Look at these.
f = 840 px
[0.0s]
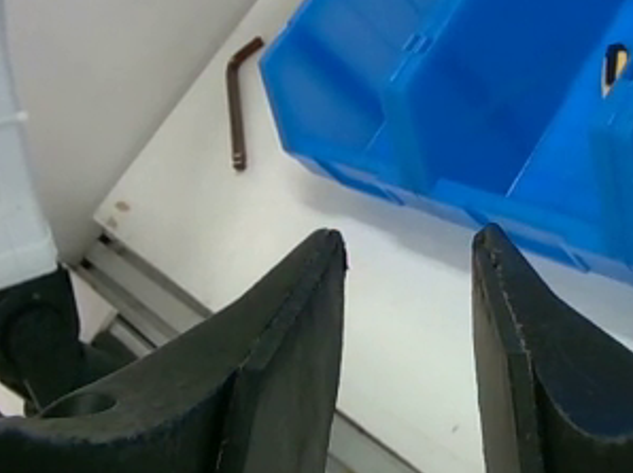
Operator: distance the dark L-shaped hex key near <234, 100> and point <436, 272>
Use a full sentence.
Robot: The dark L-shaped hex key near <234, 100> and point <436, 272> sit about 36.3 cm from each other.
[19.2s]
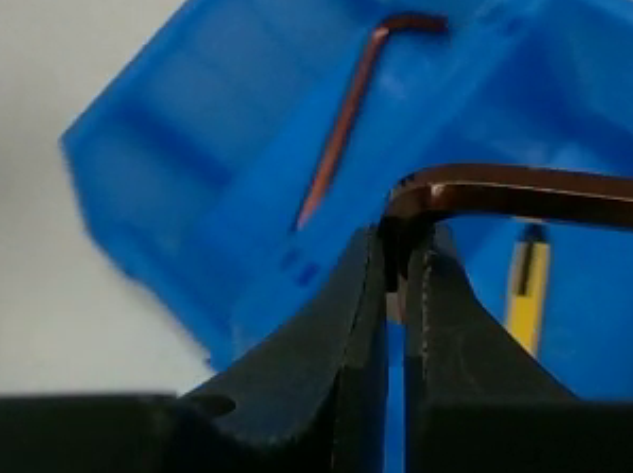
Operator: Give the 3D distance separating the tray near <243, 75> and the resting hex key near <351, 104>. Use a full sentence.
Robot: The distance of the tray near <243, 75> from the resting hex key near <351, 104> is about 6.4 cm.
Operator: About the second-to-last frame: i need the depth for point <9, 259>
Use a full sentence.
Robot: Seen from the camera, point <9, 259> lies at a depth of 56.4 cm.
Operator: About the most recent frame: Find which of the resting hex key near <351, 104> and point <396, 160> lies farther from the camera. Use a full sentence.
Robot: Out of the resting hex key near <351, 104> and point <396, 160>, the one further from the camera is the resting hex key near <351, 104>.
